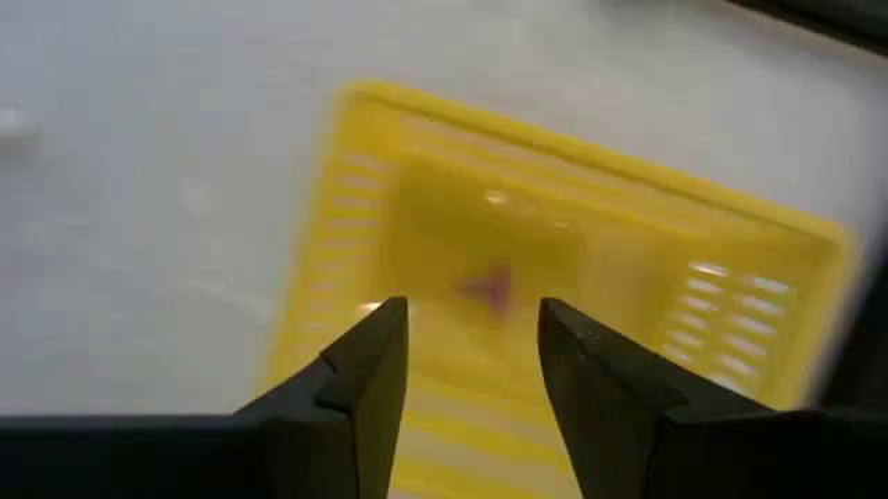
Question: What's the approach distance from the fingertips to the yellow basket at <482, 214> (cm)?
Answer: 7.9

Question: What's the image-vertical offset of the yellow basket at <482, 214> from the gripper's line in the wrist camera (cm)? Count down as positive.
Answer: -0.5

